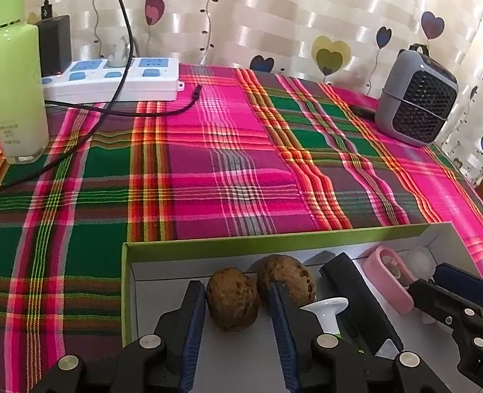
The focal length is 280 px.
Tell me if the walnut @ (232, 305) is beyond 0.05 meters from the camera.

Yes

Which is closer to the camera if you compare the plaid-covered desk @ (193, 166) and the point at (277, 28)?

The plaid-covered desk @ (193, 166)

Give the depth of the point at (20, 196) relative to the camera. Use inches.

5.9 inches

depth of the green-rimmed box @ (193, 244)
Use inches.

4.7 inches

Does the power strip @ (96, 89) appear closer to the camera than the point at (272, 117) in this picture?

Yes

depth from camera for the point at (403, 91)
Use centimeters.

29.3 centimeters

